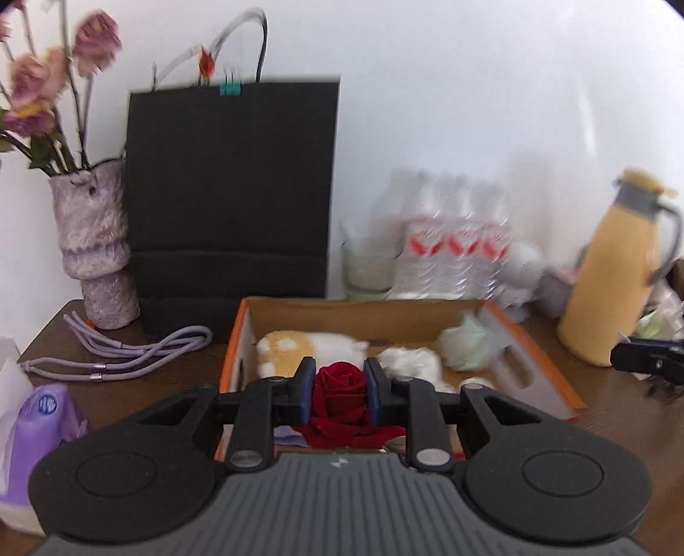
How much farther from the camera is the vase @ <96, 243> than the spot at <478, 460>?
1. 16 cm
2. 43 cm
3. 26 cm
=> 3. 26 cm
The vase @ <96, 243> from the spot at <548, 517>, distance?
1. 23 cm
2. 46 cm
3. 11 cm
4. 6 cm
=> 2. 46 cm
Of the two, the spot at <580, 317> and the spot at <548, 517>, which one is farther back?
1. the spot at <548, 517>
2. the spot at <580, 317>
=> 2. the spot at <580, 317>
